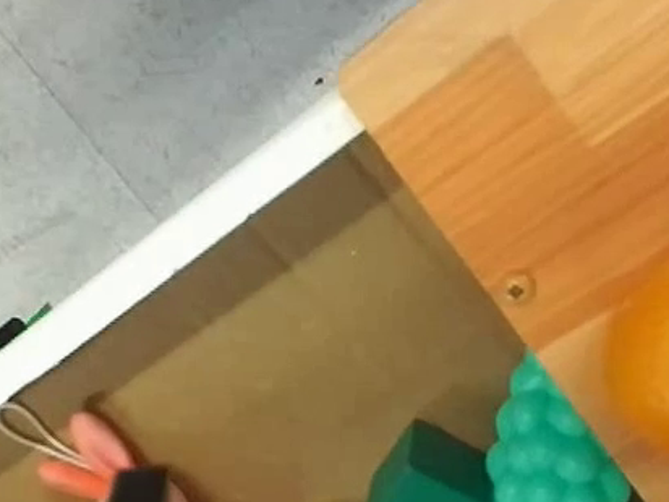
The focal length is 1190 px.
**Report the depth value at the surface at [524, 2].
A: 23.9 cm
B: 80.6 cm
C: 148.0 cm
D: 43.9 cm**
A

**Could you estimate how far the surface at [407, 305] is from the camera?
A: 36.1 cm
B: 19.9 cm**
A

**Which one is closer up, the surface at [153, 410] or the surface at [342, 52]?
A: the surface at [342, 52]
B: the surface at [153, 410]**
B

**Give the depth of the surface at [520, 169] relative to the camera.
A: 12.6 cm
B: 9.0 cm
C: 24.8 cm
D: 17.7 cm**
C

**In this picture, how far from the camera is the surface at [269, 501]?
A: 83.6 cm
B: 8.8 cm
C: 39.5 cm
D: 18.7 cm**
C

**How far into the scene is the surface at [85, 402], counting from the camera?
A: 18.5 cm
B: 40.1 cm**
B

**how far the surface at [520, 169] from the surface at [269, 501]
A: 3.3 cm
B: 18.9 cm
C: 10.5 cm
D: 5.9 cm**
B

